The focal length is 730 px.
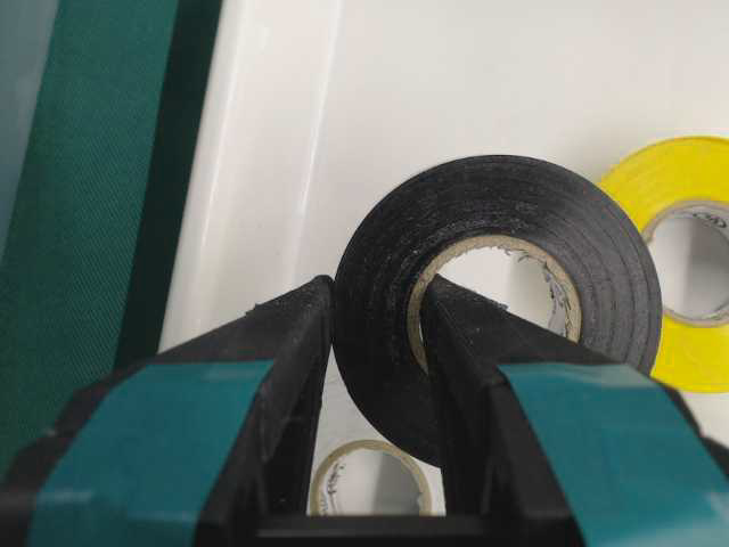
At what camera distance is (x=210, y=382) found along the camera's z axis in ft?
0.286

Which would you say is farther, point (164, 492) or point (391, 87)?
point (391, 87)

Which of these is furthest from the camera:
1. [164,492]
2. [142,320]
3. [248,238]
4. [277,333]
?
[142,320]

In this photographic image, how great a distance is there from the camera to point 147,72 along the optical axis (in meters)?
0.260

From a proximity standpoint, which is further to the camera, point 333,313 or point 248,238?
point 248,238

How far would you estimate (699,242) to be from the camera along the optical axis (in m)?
0.222

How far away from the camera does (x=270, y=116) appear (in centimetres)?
22.8

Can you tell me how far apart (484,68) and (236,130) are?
0.085 m

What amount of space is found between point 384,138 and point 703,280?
0.110 meters

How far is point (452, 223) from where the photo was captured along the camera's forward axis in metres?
0.139

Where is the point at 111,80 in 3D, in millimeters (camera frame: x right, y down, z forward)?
(-88, -68, 262)

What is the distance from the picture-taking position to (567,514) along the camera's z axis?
2.60 inches

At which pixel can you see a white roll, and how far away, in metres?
(370, 491), 0.231 metres

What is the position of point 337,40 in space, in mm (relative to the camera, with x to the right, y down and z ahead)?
(-5, -78, 248)

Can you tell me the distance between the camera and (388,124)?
0.243 m

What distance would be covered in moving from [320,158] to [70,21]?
11.1 centimetres

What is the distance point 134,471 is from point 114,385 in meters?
0.017

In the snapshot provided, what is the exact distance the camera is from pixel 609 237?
5.26 inches
